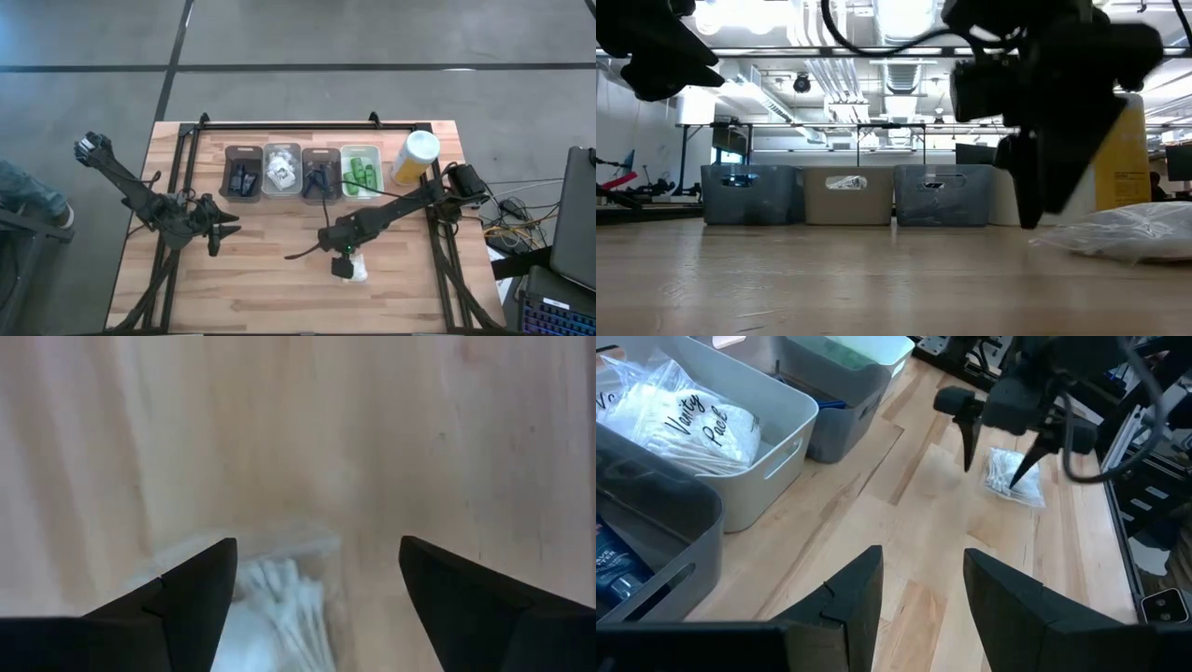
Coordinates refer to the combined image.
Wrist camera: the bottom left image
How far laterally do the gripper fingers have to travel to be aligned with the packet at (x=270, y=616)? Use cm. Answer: left: 2.1 cm
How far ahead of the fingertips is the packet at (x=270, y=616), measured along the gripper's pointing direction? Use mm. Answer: ~5 mm
